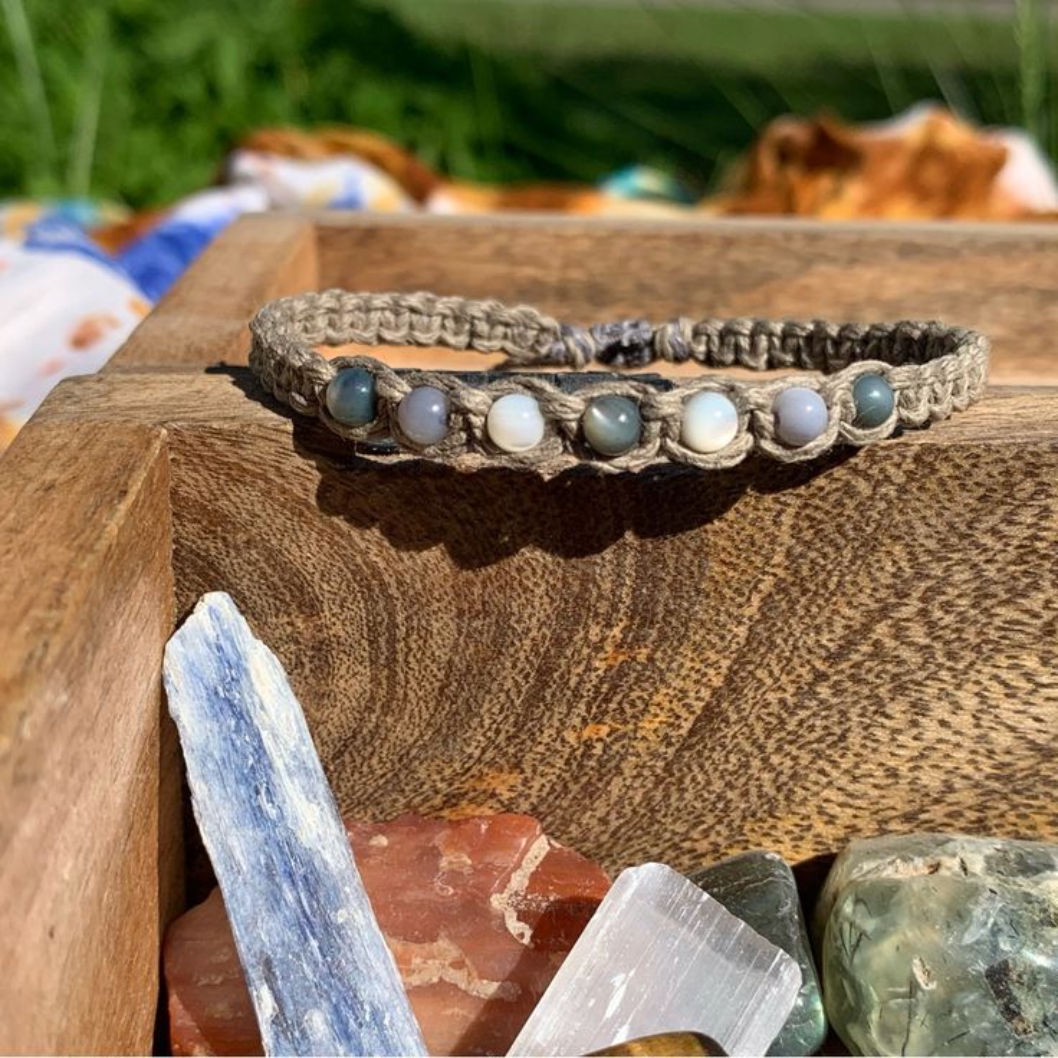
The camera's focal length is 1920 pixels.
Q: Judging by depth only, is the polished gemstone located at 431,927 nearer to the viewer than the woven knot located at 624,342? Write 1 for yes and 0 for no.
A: 1
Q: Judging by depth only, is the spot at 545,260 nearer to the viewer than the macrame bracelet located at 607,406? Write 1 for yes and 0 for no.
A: 0
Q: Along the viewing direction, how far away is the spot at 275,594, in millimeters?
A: Around 182 mm.
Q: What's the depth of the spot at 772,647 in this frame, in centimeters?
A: The spot at 772,647 sits about 18.4 cm away.
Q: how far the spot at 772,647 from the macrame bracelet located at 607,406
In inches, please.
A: They're about 1.2 in apart.
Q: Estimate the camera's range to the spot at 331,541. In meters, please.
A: I'd estimate 0.181 m.
